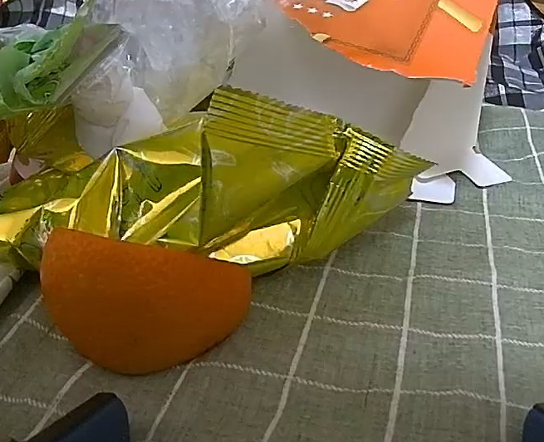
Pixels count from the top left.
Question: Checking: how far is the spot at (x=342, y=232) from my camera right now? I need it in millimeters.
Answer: 205 mm

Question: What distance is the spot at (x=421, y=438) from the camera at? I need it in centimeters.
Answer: 14.4 cm

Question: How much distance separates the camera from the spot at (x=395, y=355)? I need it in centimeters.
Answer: 17.5 cm

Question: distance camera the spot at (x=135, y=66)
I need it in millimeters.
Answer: 208 mm

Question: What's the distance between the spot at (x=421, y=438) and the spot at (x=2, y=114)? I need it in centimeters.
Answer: 15.7 cm

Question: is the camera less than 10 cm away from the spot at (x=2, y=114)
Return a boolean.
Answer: false

